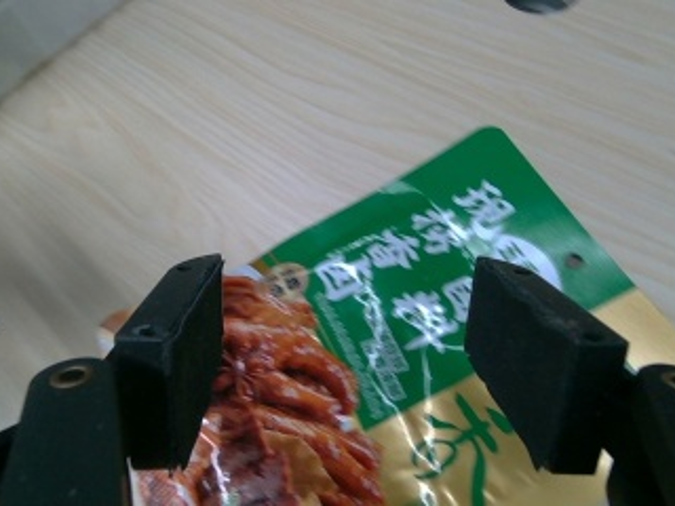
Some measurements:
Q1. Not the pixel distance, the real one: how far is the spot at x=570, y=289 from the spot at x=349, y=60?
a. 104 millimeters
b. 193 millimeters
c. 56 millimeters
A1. b

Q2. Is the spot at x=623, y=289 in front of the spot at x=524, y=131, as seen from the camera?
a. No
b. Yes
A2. b

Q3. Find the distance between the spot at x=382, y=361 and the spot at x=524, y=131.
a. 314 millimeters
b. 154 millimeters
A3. b

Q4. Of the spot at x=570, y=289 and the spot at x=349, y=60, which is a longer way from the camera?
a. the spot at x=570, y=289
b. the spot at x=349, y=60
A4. b

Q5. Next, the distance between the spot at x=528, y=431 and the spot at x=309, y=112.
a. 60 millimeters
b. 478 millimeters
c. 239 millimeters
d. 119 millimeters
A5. c

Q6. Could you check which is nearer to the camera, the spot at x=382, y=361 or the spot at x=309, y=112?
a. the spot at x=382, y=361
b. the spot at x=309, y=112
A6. a

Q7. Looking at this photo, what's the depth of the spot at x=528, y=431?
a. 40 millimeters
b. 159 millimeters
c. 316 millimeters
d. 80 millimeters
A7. d

